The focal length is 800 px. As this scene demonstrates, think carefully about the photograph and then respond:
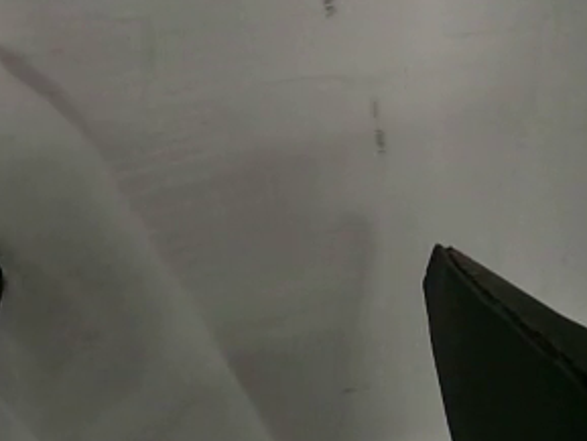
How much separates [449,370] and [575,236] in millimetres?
79

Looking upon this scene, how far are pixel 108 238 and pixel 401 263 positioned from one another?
6.7 centimetres

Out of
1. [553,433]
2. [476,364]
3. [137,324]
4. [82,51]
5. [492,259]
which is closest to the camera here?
[553,433]

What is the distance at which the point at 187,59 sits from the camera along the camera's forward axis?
6.00 inches

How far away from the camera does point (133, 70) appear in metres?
0.149

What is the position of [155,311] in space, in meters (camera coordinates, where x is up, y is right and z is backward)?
(-0.019, -0.029, -0.166)

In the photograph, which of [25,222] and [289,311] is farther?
[289,311]

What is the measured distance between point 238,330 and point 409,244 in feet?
0.142

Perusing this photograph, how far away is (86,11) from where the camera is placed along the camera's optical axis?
0.143m

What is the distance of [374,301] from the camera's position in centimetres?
18.5

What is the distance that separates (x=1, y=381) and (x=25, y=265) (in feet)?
0.083

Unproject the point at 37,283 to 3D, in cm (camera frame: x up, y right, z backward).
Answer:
(-1.2, -5.1, -15.5)

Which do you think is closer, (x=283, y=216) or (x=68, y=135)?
(x=68, y=135)

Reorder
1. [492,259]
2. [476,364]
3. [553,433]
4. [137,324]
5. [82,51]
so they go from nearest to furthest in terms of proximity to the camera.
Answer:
[553,433], [476,364], [82,51], [137,324], [492,259]

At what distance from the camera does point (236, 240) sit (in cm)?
16.8

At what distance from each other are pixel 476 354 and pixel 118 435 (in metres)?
0.086

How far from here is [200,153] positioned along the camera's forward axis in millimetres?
159

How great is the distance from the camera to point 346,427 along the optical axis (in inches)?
7.60

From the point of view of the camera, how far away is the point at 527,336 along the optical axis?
0.336 feet

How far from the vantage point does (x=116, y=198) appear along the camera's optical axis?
0.511ft

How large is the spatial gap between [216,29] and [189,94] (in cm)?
1.4

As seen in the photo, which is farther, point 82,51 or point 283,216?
point 283,216

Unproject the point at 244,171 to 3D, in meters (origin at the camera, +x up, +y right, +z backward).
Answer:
(0.010, -0.010, -0.164)
